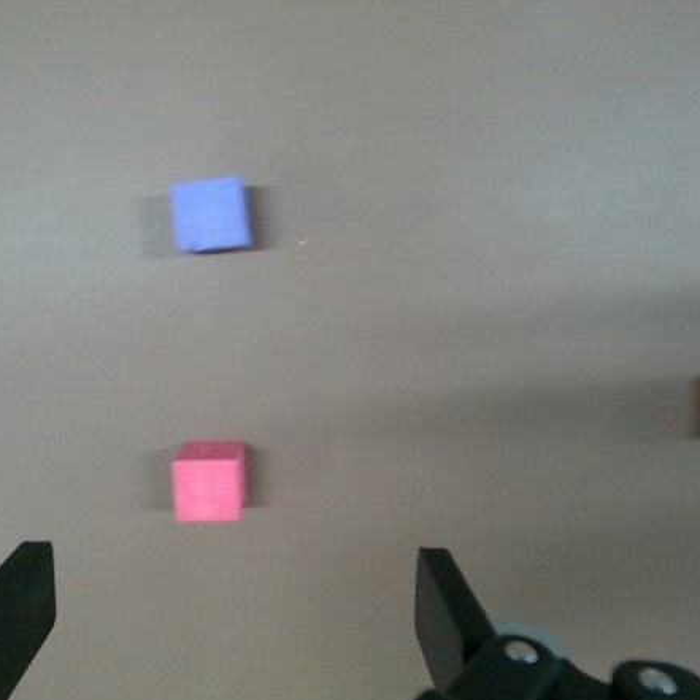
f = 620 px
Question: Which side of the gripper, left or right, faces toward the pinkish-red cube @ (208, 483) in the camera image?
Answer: Left

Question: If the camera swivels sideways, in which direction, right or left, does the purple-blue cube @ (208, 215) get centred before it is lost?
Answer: Left

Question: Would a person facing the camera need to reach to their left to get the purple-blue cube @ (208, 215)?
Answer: No

